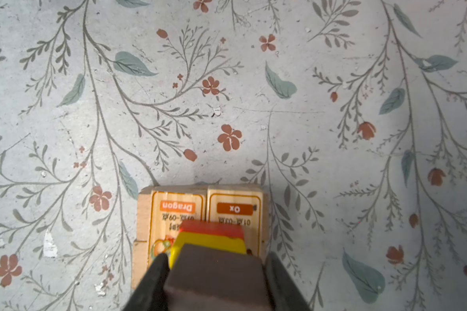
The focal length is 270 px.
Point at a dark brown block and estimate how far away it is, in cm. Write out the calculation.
Pixel: (217, 295)
Opposite edges: (165, 283), (270, 302)
Size in pixels = √((270 - 165)² + (302 - 283)²) = 107 px
Physical size ≈ 3.0 cm
Depth = focal length · physical size / size in pixels = 270 · 3.0 / 107 = 7.6 cm
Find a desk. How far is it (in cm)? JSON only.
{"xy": [16, 90], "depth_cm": 18.9}
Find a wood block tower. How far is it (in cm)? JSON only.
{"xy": [233, 209], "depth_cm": 13.6}
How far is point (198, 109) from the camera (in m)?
0.185
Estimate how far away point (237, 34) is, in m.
0.190
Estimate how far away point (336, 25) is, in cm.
18.9
